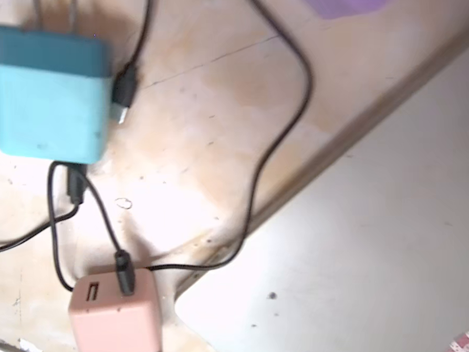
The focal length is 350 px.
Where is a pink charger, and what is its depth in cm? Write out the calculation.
Location: (116, 327)
Edges: (72, 328), (160, 316)
Size in pixels = √((160 - 72)² + (328 - 316)²) = 89 px
True size ≈ 4.1 cm
Distance = focal length × true size / size in pixels = 350 × 4.1 / 89 = 16.1 cm
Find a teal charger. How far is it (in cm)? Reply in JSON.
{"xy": [48, 97], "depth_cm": 13.2}
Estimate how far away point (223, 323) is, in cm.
19.3
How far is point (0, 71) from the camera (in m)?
0.128
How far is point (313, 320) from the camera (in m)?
0.196
